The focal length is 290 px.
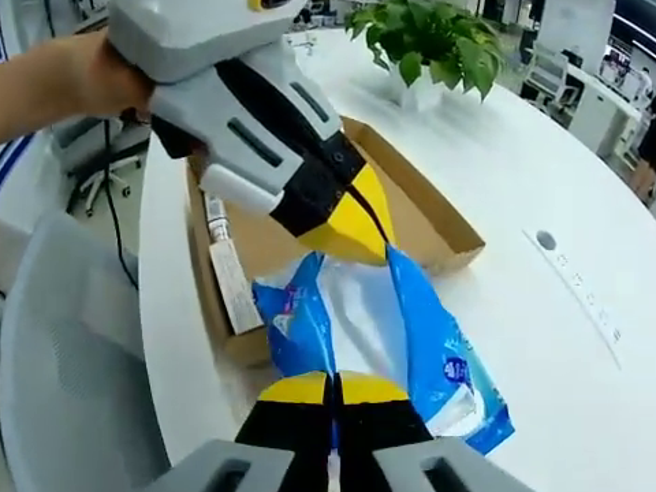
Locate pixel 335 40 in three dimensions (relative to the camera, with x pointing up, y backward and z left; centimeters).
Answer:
(101.7, -116.1, -3.2)

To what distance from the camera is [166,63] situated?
70 millimetres

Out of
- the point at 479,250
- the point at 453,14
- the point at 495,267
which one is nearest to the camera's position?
the point at 479,250

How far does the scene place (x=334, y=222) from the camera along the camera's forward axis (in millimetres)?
118

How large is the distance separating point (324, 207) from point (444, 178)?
0.41 metres

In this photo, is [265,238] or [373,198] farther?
[265,238]

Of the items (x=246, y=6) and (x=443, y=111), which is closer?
(x=246, y=6)

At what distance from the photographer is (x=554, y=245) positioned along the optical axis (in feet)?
1.21

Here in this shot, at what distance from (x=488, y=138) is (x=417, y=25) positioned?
30.4 centimetres

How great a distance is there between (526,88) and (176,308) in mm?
3806

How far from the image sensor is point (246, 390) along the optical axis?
0.863 feet

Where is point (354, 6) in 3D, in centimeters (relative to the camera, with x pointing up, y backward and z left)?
(476.1, -422.5, -50.2)

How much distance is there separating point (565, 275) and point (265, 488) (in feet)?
1.56

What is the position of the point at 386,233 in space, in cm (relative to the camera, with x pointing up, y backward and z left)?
(0.7, -14.4, -2.9)

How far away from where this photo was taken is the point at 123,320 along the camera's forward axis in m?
0.30

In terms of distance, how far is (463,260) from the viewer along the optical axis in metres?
0.31

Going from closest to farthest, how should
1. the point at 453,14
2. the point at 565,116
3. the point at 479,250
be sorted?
the point at 479,250 → the point at 453,14 → the point at 565,116

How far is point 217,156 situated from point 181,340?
280 mm

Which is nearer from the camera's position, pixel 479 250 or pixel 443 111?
pixel 479 250

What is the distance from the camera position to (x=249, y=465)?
0.169 ft

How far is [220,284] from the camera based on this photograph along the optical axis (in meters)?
0.27

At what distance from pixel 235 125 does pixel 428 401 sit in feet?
0.48

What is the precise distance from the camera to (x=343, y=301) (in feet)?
0.47
